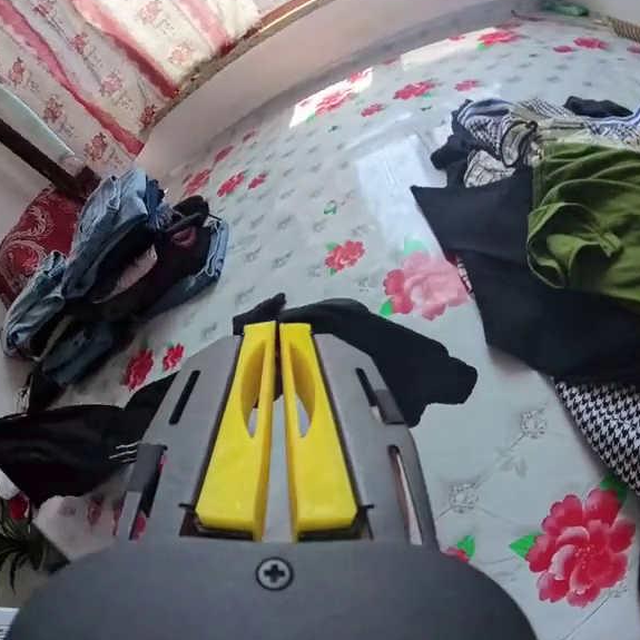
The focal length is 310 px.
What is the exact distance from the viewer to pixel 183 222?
0.74m

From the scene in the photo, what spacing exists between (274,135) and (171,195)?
606mm

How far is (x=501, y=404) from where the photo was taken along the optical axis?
1.043 ft

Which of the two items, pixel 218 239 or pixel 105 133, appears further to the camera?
pixel 105 133

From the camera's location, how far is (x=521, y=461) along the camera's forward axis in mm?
276

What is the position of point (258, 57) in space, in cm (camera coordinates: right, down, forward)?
(-21.1, -114.4, 107.0)

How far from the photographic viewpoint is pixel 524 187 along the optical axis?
35.2 cm

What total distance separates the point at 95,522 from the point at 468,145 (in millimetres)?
1070

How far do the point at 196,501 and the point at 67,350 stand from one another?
989mm

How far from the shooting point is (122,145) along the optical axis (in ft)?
4.32

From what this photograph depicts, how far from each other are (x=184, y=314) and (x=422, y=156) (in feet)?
2.15

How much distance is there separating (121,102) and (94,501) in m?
1.77

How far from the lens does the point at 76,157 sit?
1.25 meters

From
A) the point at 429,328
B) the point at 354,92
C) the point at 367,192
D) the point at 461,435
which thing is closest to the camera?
the point at 461,435

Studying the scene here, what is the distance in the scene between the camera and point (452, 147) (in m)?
0.50

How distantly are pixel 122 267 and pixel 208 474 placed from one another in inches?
30.91

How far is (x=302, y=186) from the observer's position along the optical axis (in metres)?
0.76

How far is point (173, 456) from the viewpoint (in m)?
0.06

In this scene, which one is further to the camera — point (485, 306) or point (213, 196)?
point (213, 196)

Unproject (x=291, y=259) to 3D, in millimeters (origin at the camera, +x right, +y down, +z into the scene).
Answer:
(-56, -121, 621)

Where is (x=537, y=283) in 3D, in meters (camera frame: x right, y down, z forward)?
(0.266, -0.045, 0.337)

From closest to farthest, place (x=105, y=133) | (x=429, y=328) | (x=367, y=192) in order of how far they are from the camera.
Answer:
(x=429, y=328) < (x=367, y=192) < (x=105, y=133)
